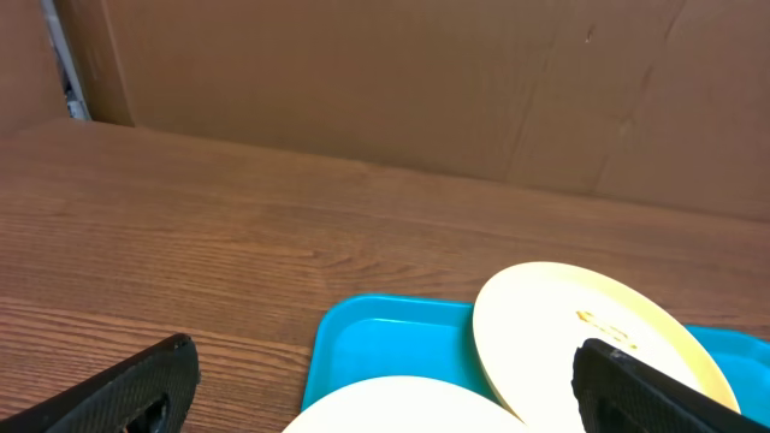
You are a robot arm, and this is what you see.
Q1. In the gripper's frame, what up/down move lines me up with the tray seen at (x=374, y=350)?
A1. down: 15.1 cm

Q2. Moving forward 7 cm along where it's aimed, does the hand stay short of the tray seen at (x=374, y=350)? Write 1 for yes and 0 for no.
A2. 1

